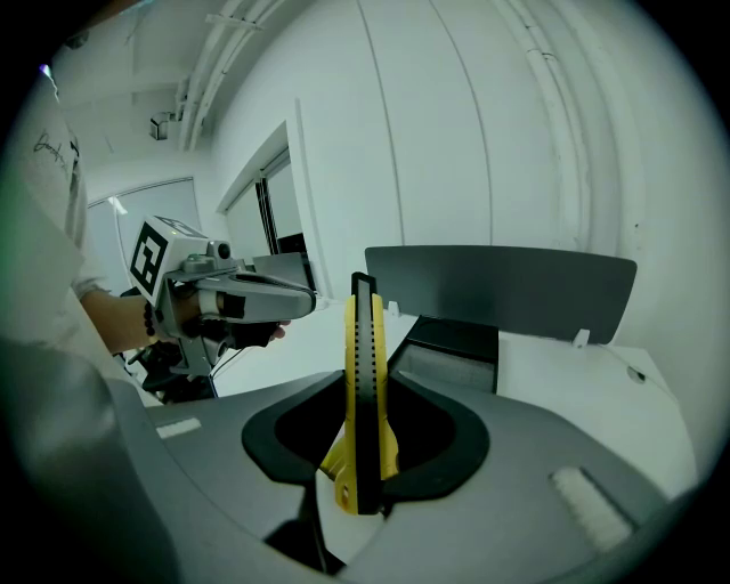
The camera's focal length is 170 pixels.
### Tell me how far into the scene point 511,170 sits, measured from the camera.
Around 34.4 cm.

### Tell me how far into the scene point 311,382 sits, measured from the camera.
Around 8.8 cm.

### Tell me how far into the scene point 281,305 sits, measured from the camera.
Around 13.8 cm.

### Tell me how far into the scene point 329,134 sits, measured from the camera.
Around 60.8 cm.

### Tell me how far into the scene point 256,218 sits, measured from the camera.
Around 149.4 cm.

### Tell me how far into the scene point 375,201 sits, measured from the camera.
Around 62.5 cm.

